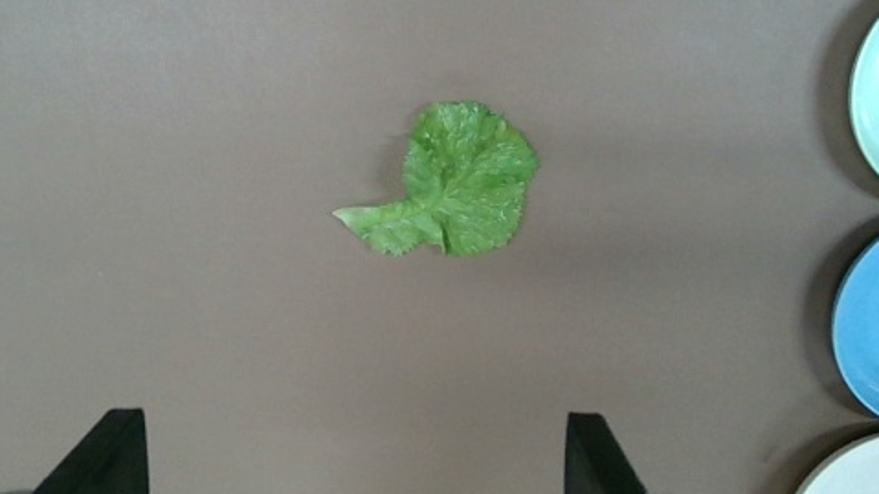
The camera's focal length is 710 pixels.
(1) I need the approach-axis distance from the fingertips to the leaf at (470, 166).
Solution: Depth-wise, along the approach, the leaf at (470, 166) lies in front of the fingers by 43.6 centimeters.
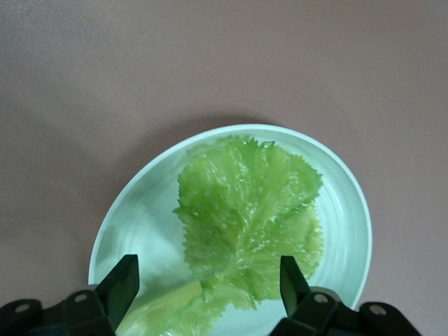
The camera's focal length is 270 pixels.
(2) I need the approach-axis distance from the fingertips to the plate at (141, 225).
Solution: Depth-wise, along the approach, the plate at (141, 225) lies in front of the fingers by 1.0 centimeters.
